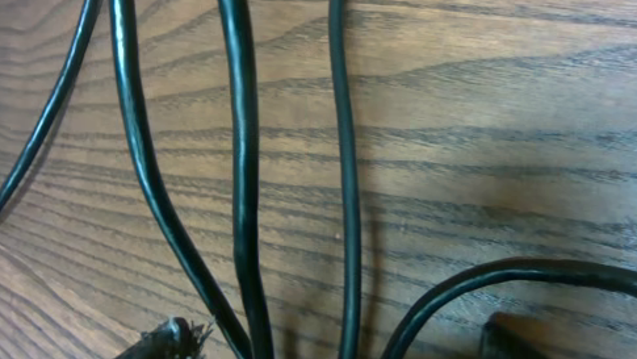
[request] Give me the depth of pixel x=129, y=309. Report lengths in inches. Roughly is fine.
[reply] approx. 6 in
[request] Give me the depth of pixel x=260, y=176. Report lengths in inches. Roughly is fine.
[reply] approx. 5 in
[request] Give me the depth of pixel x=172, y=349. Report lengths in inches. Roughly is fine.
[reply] approx. 3 in
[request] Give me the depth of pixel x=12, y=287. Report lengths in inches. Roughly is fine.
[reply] approx. 7 in
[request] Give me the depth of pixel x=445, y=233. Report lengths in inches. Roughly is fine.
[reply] approx. 4 in
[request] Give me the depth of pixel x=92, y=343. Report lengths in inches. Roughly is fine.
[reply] approx. 6 in
